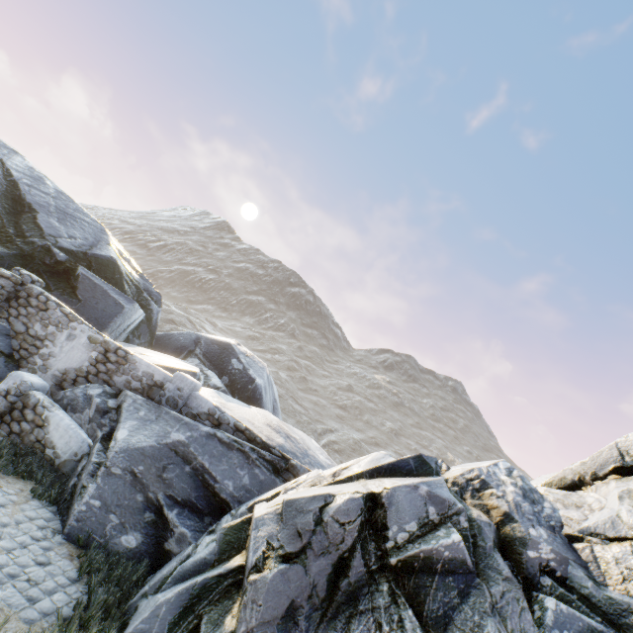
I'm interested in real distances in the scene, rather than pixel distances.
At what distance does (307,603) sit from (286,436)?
34.3ft

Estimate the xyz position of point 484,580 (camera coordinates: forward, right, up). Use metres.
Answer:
(3.87, 2.05, -3.22)

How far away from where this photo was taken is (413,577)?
3.91m

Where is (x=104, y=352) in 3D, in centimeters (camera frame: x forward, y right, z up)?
(908, -609, -104)

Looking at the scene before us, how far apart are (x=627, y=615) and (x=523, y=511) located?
51.6 inches

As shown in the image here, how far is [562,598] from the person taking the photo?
3766 mm

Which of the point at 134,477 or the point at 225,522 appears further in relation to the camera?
the point at 134,477

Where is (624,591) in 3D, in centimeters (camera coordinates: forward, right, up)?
(366, 356, -319)

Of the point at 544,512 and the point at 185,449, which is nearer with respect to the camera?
the point at 544,512

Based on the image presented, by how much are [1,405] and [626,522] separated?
12.3 m

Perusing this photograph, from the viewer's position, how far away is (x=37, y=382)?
8195 millimetres

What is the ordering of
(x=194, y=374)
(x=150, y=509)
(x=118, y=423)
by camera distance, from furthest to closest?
1. (x=194, y=374)
2. (x=118, y=423)
3. (x=150, y=509)

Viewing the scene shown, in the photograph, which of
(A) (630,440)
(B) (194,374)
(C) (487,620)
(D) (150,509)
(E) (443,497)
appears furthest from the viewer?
(B) (194,374)

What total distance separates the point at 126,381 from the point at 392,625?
828 cm

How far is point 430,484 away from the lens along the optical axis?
4.81m

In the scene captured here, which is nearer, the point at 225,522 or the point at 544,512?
the point at 544,512

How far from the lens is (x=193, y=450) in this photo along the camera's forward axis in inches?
279

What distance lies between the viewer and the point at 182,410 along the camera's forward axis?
8531 millimetres

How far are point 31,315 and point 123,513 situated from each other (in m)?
6.95

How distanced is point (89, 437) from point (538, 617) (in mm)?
8993

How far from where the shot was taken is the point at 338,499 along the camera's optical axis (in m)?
4.54

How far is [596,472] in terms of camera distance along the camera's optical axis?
226 inches

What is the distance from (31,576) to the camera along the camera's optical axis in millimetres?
4688
